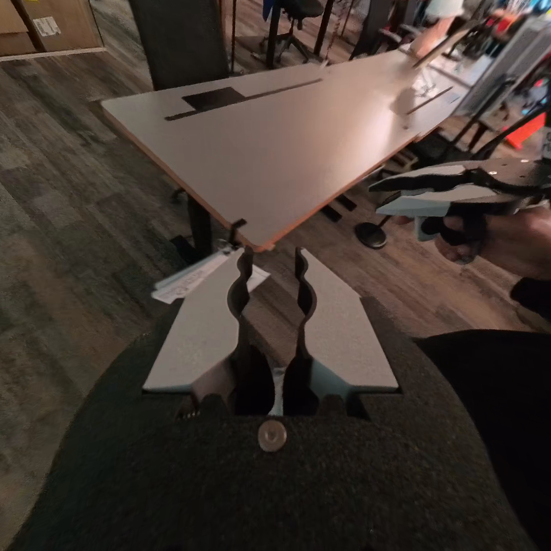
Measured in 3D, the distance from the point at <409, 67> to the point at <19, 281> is 2858 mm.
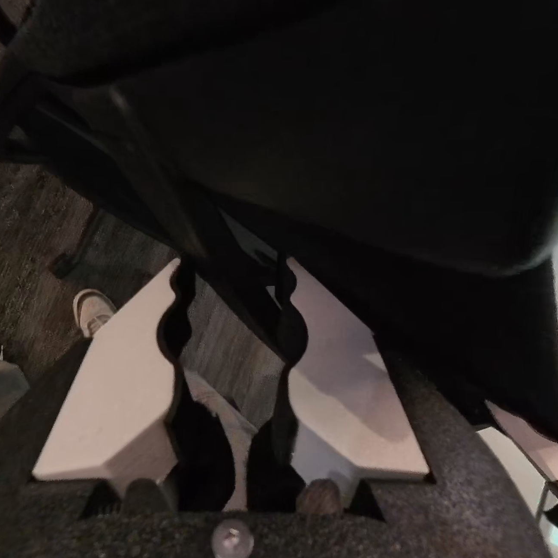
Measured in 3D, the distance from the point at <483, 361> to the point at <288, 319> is 59 mm.
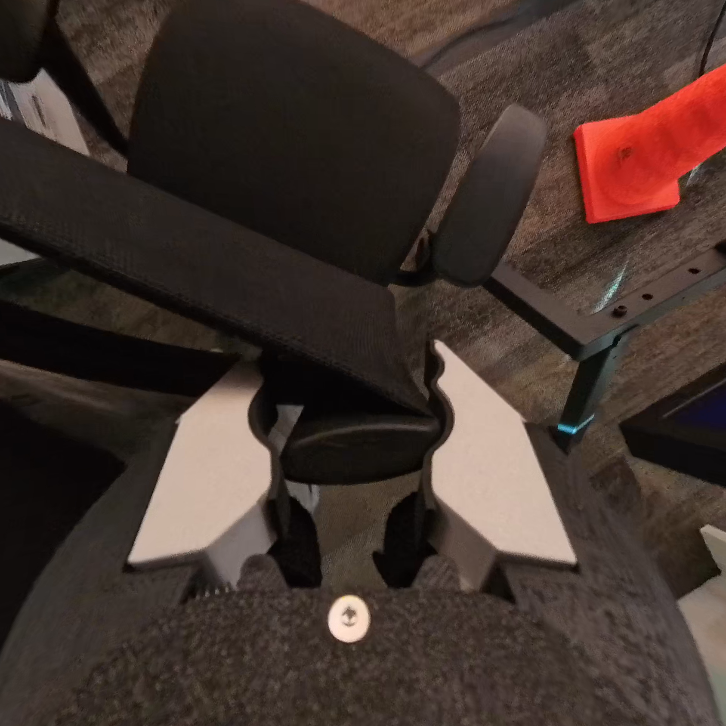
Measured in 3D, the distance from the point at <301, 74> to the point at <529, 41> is 964 mm.
